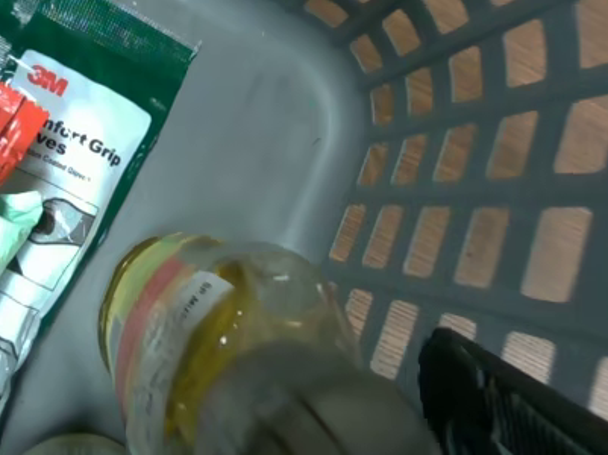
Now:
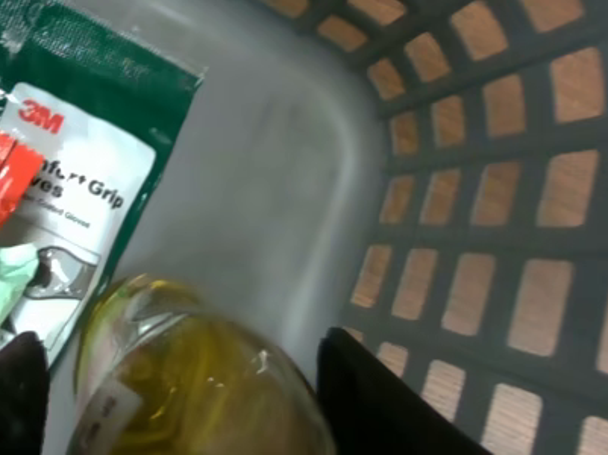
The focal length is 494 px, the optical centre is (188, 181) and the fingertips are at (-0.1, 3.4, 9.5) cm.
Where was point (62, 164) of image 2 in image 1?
[66, 124]
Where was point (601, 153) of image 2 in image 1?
[541, 114]
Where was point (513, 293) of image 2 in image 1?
[461, 238]
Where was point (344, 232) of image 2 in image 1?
[325, 194]
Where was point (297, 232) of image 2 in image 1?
[281, 194]
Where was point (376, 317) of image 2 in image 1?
[349, 268]
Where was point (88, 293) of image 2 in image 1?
[88, 241]
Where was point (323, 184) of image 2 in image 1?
[306, 151]
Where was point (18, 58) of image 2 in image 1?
[28, 28]
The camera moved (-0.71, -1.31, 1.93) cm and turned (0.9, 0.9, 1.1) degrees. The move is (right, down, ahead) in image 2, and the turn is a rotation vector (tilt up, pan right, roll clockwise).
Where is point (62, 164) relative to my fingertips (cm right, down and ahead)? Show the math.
Same point in image 1: (66, 124)
Lens distortion: small
With the camera's turn undone = (66, 124) rotated by (-0.9, -0.9, -1.1) degrees = (57, 134)
Disparity in y = 134 - 164 = -30 px
Pixels from centre = 134 - 181 = -47 px
Depth = (focal length · move down - pixels from centre · move ahead) / disparity = (494 · (-1.31) - (-47) · 1.93) / (-30) = (-647.14 - (-90.71)) / (-30) = -556.43 / (-30) = 18.5 cm
Right of the camera = (x - centre x) · depth / focal length = (62 - 188) · 18.5 / 494 = -4.7 cm
Down from the camera = (y - centre y) · depth / focal length = (164 - 181) · 18.5 / 494 = -0.6 cm
Offset = (right, down, depth) - fingertips = (-4.7, -0.6, 18.5) - (-0.1, 3.4, 9.5) = (-4.6, -4.0, 9.0) cm
Between the fingers? no
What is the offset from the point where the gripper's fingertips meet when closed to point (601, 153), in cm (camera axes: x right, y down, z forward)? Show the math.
Same point in image 1: (541, 114)
Lens distortion: small
With the camera's turn undone = (541, 114) rotated by (-0.9, -0.9, -1.1) degrees = (527, 116)
Disparity in x = 527 - 601 = -74 px
Pixels from centre = 527 - 188 = 339 px
Depth = (focal length · move right - pixels from centre · move ahead) / disparity = (494 · (-0.71) - 339 · 1.93) / (-74) = (-350.74 - 654.27) / (-74) = -1005.01 / (-74) = 13.6 cm
Right of the camera ≈ 11.6 cm
Down from the camera ≈ -0.8 cm
Offset = (right, down, depth) - fingertips = (11.6, -0.8, 13.6) - (-0.1, 3.4, 9.5) = (11.7, -4.2, 4.1) cm
Between the fingers? no
